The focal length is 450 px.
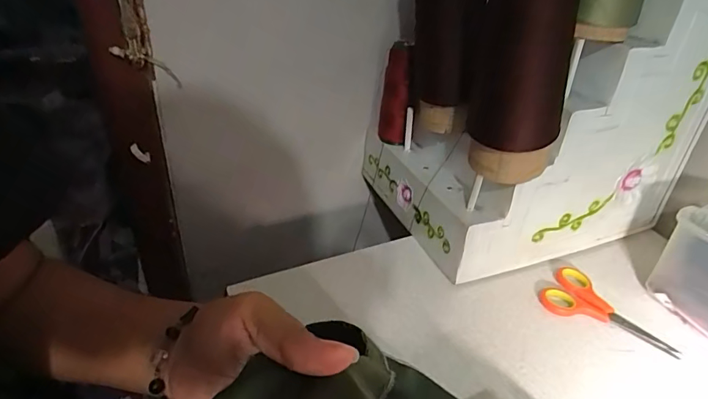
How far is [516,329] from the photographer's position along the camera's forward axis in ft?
1.323

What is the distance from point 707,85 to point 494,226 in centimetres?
24.3

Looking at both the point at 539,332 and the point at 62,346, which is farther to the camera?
the point at 539,332

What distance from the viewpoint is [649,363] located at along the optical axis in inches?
15.10

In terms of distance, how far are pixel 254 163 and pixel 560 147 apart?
31.8 centimetres

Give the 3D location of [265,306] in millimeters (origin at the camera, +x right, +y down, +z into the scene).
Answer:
(-42, 51, 215)

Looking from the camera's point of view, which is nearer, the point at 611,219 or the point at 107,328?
the point at 107,328

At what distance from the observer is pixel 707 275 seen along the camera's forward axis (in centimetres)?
40.0

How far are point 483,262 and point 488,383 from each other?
4.49 inches

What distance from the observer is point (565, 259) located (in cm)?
48.6

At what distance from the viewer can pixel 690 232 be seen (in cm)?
40.3

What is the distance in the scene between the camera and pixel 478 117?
21.94 inches

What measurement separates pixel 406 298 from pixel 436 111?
0.620ft

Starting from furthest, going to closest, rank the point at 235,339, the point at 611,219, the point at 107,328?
the point at 611,219, the point at 107,328, the point at 235,339

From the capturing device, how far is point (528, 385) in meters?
0.360

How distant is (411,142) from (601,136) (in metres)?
0.195

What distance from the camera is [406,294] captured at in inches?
17.37

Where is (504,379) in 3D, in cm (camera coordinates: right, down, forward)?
(12.1, 14.5, 36.3)

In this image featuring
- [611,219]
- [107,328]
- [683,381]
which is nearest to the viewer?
[107,328]

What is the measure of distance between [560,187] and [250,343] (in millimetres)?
329

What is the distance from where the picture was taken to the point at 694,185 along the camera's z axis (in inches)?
19.30

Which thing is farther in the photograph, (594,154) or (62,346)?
(594,154)

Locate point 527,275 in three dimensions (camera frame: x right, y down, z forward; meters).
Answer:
(0.178, 0.078, 0.462)
